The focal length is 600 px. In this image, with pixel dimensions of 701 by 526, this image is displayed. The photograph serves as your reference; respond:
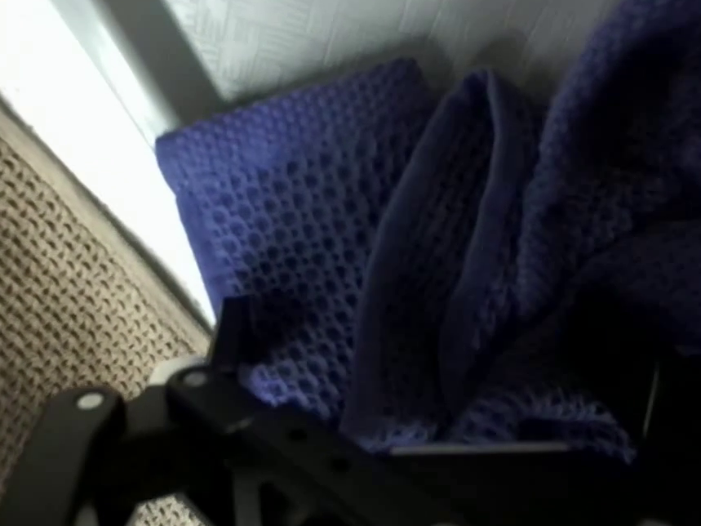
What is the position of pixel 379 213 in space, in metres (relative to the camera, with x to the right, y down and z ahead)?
(0.007, -0.012, 0.146)

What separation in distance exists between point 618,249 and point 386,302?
0.055 metres

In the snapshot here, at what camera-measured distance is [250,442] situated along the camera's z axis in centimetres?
9.2

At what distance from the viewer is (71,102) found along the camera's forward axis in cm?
16.6

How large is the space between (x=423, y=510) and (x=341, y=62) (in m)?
0.119

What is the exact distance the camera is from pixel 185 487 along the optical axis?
10.8cm

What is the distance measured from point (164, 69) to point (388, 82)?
0.190 ft

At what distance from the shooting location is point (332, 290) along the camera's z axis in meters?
0.150

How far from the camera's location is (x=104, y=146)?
171 mm

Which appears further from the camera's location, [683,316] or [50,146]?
[50,146]

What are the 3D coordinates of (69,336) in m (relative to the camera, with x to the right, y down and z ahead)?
(-0.092, 0.024, 0.189)

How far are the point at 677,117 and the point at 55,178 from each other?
169 millimetres

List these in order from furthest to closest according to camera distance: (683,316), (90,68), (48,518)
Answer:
(90,68)
(683,316)
(48,518)

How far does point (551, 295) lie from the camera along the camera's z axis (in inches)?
5.57

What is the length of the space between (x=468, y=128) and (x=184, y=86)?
0.243 feet

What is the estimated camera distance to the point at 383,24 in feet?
0.506

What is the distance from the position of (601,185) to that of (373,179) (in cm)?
5.2

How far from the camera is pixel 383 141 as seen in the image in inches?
5.69

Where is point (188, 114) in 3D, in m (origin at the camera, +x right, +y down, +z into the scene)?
(-0.043, -0.039, 0.154)

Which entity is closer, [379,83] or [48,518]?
[48,518]

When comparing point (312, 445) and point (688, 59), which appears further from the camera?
point (688, 59)

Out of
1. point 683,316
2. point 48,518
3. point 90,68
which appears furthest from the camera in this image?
point 90,68

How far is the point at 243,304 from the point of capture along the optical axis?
0.487ft
